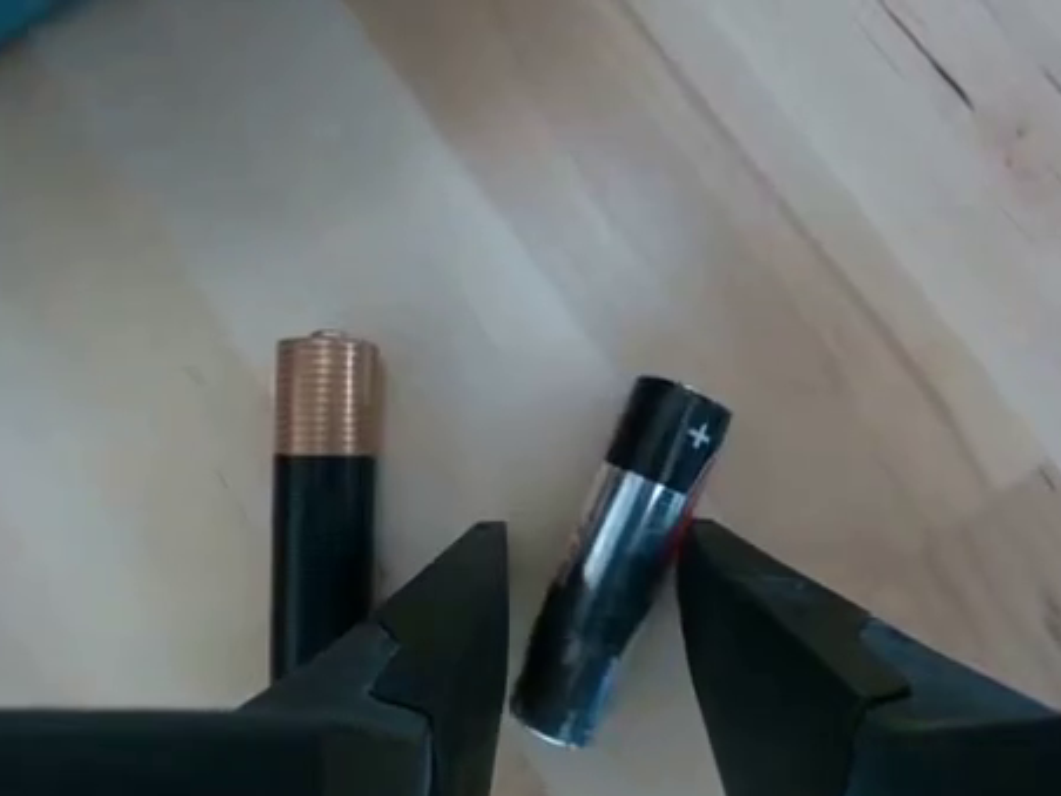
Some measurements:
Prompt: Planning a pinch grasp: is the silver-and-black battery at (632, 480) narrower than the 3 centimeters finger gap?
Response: Yes

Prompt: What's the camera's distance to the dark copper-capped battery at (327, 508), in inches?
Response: 4.0 inches

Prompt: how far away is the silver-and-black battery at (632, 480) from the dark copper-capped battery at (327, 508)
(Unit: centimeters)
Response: 4.1 centimeters

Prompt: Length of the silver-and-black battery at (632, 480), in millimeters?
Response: 51 millimeters

